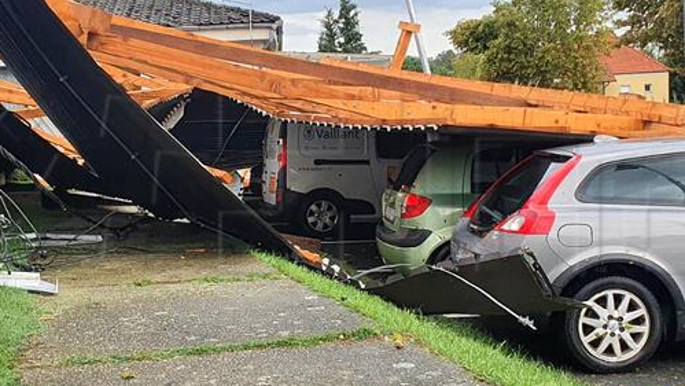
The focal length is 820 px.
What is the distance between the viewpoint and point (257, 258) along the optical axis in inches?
324

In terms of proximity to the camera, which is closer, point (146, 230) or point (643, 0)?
point (146, 230)

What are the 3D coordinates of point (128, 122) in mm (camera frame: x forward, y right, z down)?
(7939, -2077, -679)

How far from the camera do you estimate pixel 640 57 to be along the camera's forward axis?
6545cm

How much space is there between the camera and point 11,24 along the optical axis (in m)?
7.41

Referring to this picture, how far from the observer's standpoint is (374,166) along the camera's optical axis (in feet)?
36.7

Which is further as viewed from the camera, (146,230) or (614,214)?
(146,230)

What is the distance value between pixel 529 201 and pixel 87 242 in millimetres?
5626

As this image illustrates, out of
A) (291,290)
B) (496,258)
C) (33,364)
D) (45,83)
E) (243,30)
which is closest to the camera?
(33,364)

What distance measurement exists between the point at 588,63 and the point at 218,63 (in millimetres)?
21428

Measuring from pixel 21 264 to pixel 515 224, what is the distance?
4.55m

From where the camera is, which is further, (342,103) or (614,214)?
(342,103)

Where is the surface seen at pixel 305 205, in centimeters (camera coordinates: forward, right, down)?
(1104, -50, 17)

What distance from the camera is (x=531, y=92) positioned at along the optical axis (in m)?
10.2

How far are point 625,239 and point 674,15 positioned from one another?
20923 mm

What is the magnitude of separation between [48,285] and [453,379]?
3747 mm

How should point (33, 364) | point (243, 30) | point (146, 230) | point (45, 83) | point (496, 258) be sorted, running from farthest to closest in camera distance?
point (243, 30) > point (146, 230) > point (45, 83) > point (496, 258) > point (33, 364)

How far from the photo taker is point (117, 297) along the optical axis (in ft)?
21.1

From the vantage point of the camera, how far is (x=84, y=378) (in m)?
4.38

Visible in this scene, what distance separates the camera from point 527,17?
27.4 metres

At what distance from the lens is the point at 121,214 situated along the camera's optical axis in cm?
1128

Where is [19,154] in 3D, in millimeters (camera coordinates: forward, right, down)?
(10574, -4171, -497)

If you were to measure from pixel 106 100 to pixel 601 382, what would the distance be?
5.06 m
